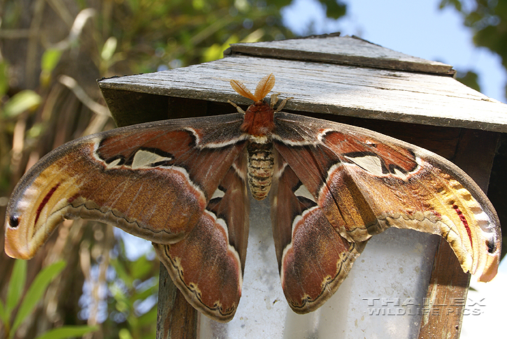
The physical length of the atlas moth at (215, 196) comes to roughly 19 cm.
